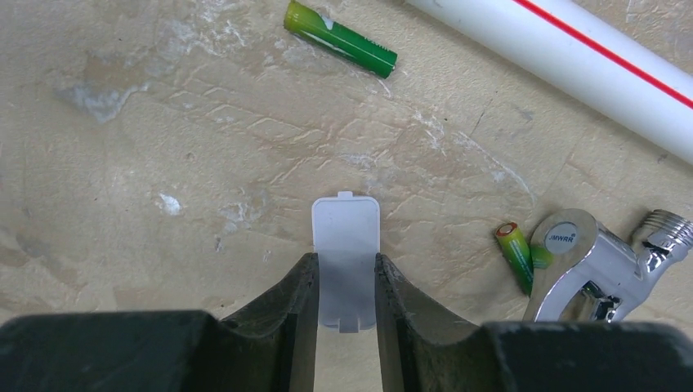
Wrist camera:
- From where this photo was taken, how far away is the spot at pixel (176, 292)? No need to be exact. Write numbers in words.
- one hundred fifty-eight millimetres
- Report the depth value at the spot at pixel (156, 124). No need to be exact. Write numbers in words.
- one hundred thirty-eight millimetres
- The spot at pixel (585, 140) — depth? No need to be exact. Write numbers in words.
- one hundred fifty-five millimetres
